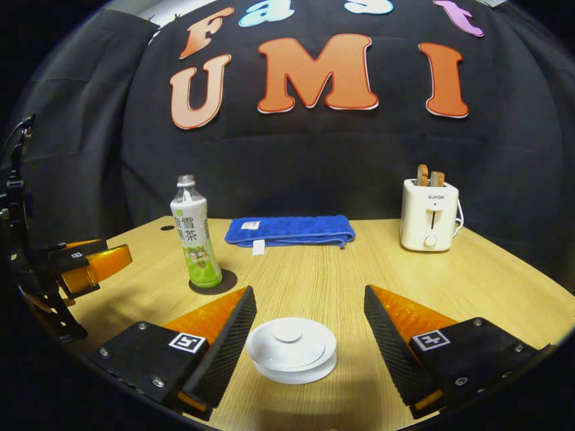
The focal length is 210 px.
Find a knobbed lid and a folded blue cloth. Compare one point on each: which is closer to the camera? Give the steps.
Knobbed lid: at (286, 341), depth ≈ 15.2 cm
Folded blue cloth: at (288, 230), depth ≈ 61.8 cm
Comparison: 15.2 < 61.8
Closer: knobbed lid
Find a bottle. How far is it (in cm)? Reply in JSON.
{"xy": [195, 235], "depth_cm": 31.0}
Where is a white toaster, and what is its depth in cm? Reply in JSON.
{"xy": [429, 218], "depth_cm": 43.9}
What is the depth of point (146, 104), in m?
0.727
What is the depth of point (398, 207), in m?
0.710
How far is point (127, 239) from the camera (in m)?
0.538
